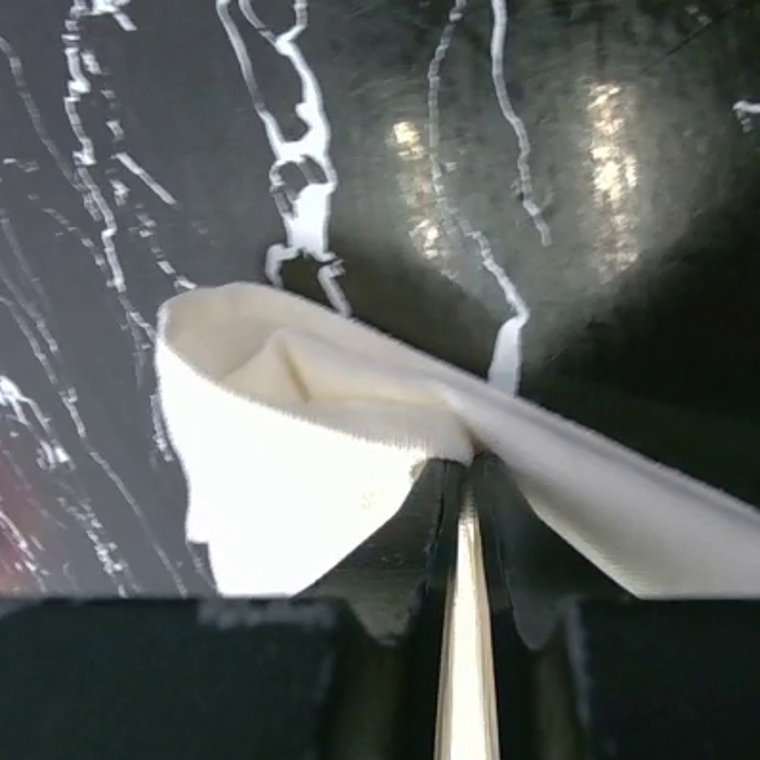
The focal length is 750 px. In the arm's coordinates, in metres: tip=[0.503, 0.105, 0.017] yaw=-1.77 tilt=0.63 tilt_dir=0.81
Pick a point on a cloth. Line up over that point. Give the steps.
Cloth: pixel (304, 419)
Spot straight below the gripper: (483, 449)
Gap right in the image ≈ -0.035 m
Gap up in the image ≈ 0.004 m
Image right, in the arm's axes = (cos(yaw), sin(yaw)) = (cos(-1.77), sin(-1.77)) = (-0.198, -0.980)
Image up, in the arm's axes = (-sin(yaw), cos(yaw)) = (0.980, -0.198)
Move = gap right × image right + gap up × image up = -0.035 × (-0.198, -0.980) + 0.004 × (0.980, -0.198) = (0.011, 0.034) m
Target = tip + move = (0.503, 0.105) + (0.011, 0.034) = (0.514, 0.139) m
Length of the move = √(0.011² + 0.034²) = 0.036 m
Lined up before the move (within 0.02 m)? 0.036 ≥ 0.02, so no
